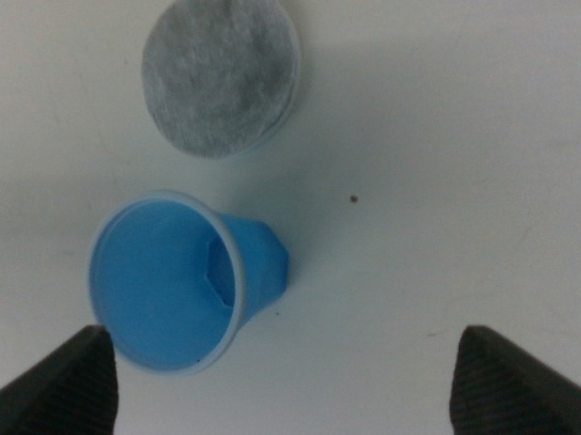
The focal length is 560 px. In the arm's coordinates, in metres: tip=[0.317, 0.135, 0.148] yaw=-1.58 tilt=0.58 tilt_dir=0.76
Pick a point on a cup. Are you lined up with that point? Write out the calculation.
Cup: pixel (183, 282)
Where the gripper would land: (399, 312)
Gap right in the image: about -0.092 m
Gap up in the image: about 0.012 m
Image right, in the arm's axes = (cos(yaw), sin(yaw)) = (cos(-1.58), sin(-1.58)) = (-0.009, -1.000)
Image up, in the arm's axes = (-sin(yaw), cos(yaw)) = (1.000, -0.009)
Move = gap right * image right + gap up * image up = -0.092 * (-0.009, -1.000) + 0.012 * (1.000, -0.009) = (0.013, 0.092) m
Goal = tip + move = (0.317, 0.135) + (0.013, 0.092) = (0.330, 0.227) m
Distance to move = sqrt(0.013^2 + 0.092^2) = 0.093 m
Lined up (within 0.02 m)? 0.093 >= 0.02, so no
